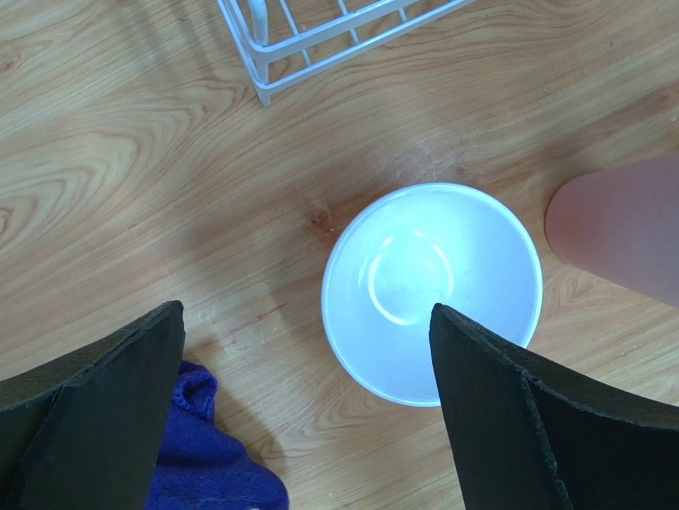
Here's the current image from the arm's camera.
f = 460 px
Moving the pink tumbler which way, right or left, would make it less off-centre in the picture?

left

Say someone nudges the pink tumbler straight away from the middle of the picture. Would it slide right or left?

right

